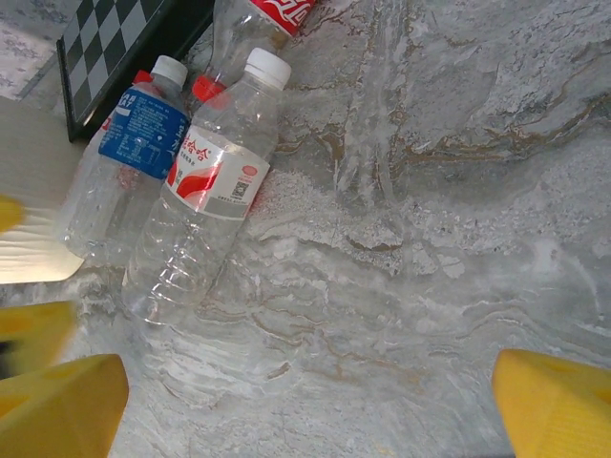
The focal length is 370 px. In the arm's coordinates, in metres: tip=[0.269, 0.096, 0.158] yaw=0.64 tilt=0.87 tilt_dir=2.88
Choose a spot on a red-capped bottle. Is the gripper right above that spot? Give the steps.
Red-capped bottle: at (246, 24)
Spot straight below the gripper: (464, 331)
Gap right in the image ≈ -0.117 m
Gap up in the image ≈ 0.223 m
Image right, in the arm's axes = (cos(yaw), sin(yaw)) = (cos(0.64), sin(0.64)) = (0.802, 0.597)
Image up, in the arm's axes = (-sin(yaw), cos(yaw)) = (-0.597, 0.802)
Move = gap right × image right + gap up × image up = -0.117 × (0.802, 0.597) + 0.223 × (-0.597, 0.802) = (-0.227, 0.109) m
New position = tip + move = (0.269, 0.096) + (-0.227, 0.109) = (0.042, 0.205) m
Distance to move = √((-0.227)² + 0.109²) = 0.252 m
Lined up (within 0.02 m)? 0.252 ≥ 0.02, so no
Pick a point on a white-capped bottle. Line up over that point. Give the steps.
White-capped bottle: at (221, 166)
Spot straight below the gripper: (464, 331)
Gap right in the image ≈ -0.134 m
Gap up in the image ≈ 0.112 m
Image right, in the arm's axes = (cos(yaw), sin(yaw)) = (cos(0.64), sin(0.64)) = (0.802, 0.597)
Image up, in the arm's axes = (-sin(yaw), cos(yaw)) = (-0.597, 0.802)
Move = gap right × image right + gap up × image up = -0.134 × (0.802, 0.597) + 0.112 × (-0.597, 0.802) = (-0.174, 0.010) m
New position = tip + move = (0.269, 0.096) + (-0.174, 0.010) = (0.095, 0.106) m
Distance to move = √((-0.174)² + 0.010²) = 0.174 m
Lined up to begin with (within 0.02 m)? 0.174 ≥ 0.02, so no
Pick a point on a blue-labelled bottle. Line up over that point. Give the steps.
Blue-labelled bottle: at (117, 195)
Spot straight below the gripper: (464, 331)
Gap right in the image ≈ -0.316 m
Gap up in the image ≈ 0.132 m
Image right, in the arm's axes = (cos(yaw), sin(yaw)) = (cos(0.64), sin(0.64)) = (0.802, 0.597)
Image up, in the arm's axes = (-sin(yaw), cos(yaw)) = (-0.597, 0.802)
Move = gap right × image right + gap up × image up = -0.316 × (0.802, 0.597) + 0.132 × (-0.597, 0.802) = (-0.332, -0.083) m
New position = tip + move = (0.269, 0.096) + (-0.332, -0.083) = (-0.063, 0.013) m
Distance to move = √((-0.332)² + (-0.083)²) = 0.342 m
Lined up to begin with (within 0.02 m)? 0.342 ≥ 0.02, so no
